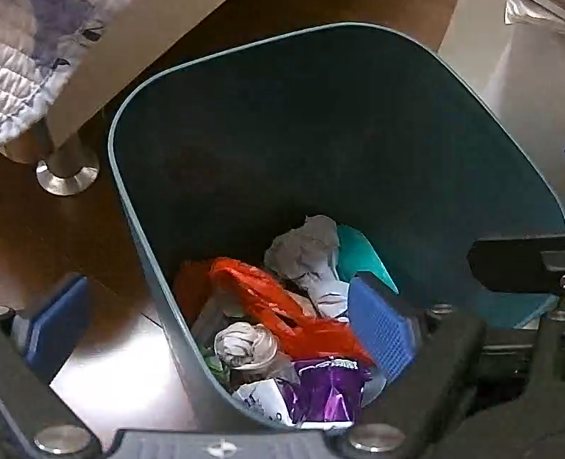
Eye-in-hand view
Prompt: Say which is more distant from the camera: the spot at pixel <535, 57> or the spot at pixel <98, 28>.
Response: The spot at pixel <535, 57>

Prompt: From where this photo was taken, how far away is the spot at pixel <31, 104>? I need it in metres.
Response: About 0.295 m

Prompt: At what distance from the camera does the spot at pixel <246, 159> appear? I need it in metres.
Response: About 0.372 m

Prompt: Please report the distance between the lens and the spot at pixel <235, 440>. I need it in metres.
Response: About 0.065 m

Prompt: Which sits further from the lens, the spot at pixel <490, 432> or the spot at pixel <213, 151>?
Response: The spot at pixel <213, 151>

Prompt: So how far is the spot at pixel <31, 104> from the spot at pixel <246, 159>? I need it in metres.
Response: About 0.151 m

